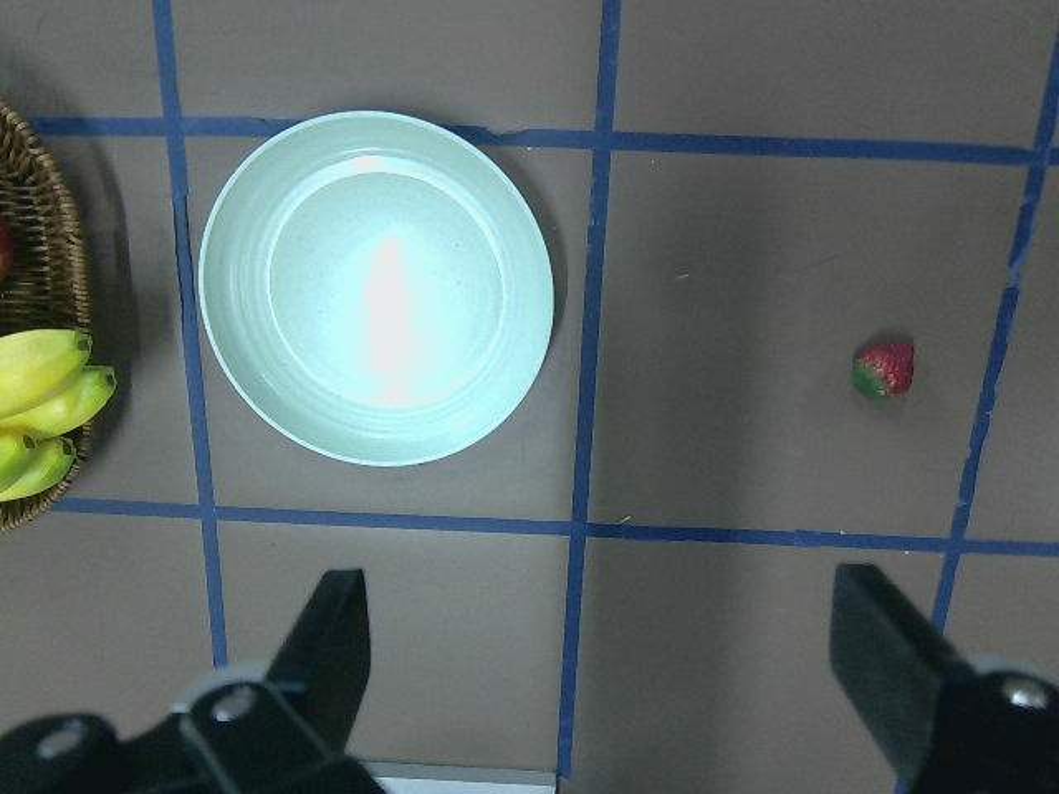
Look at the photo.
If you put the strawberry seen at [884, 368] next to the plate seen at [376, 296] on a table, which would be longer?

The plate

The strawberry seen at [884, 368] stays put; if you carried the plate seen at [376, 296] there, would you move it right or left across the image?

Right

